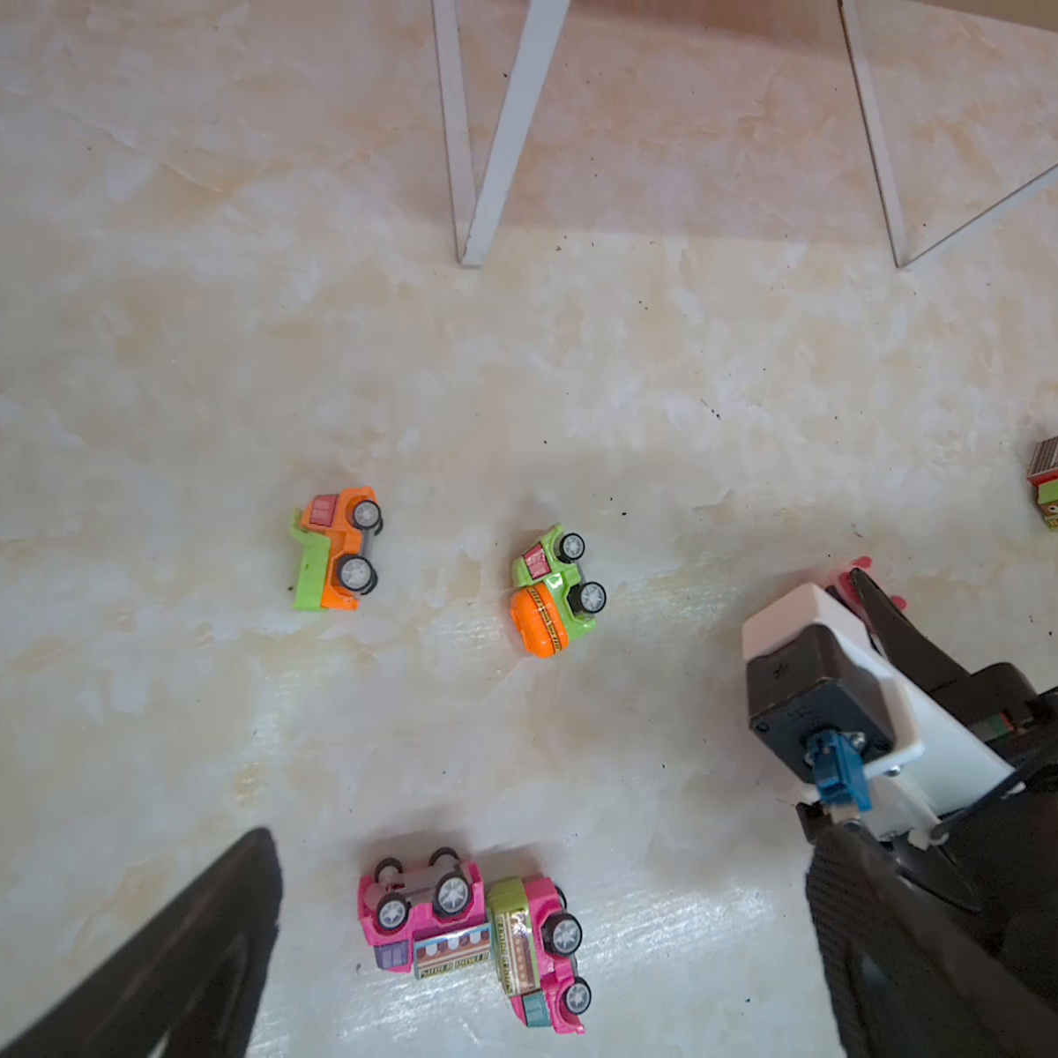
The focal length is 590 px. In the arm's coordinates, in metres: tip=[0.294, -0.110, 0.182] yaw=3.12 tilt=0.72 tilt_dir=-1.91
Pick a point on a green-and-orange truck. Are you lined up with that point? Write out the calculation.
Green-and-orange truck: at (553, 590)
Where the gripper would land if lowered vertically: (440, 728)
Offset right in the picture ~ 0.044 m
Offset up in the picture ~ 0.054 m
Picture right, in the arm's axes = (cos(yaw), sin(yaw)) = (cos(3.12), sin(3.12)) = (-1.000, 0.022)
Picture up, in the arm's axes = (-sin(yaw), cos(yaw)) = (-0.022, -1.000)
Move = offset right * picture right + offset up * picture up = 0.044 * (-1.000, 0.022) + 0.054 * (-0.022, -1.000) = (-0.045, -0.053) m
Target = tip + move = (0.294, -0.110) + (-0.045, -0.053) = (0.249, -0.163) m
Length of the move = sqrt((-0.045)**2 + (-0.053)**2) = 0.070 m
Lined up (within 0.02 m)? 0.070 >= 0.02, so no
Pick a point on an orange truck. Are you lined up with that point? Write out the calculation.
Orange truck: at (339, 550)
Where the gripper would land if lowered vertically: (440, 728)
Offset right in the picture ~ -0.043 m
Offset up in the picture ~ 0.067 m
Picture right, in the arm's axes = (cos(yaw), sin(yaw)) = (cos(3.12), sin(3.12)) = (-1.000, 0.022)
Picture up, in the arm's axes = (-sin(yaw), cos(yaw)) = (-0.022, -1.000)
Move = offset right * picture right + offset up * picture up = -0.043 * (-1.000, 0.022) + 0.067 * (-0.022, -1.000) = (0.042, -0.068) m
Target = tip + move = (0.294, -0.110) + (0.042, -0.068) = (0.336, -0.178) m
Length of the move = sqrt(0.042**2 + (-0.068)**2) = 0.080 m
Lined up (within 0.02 m)? 0.080 >= 0.02, so no
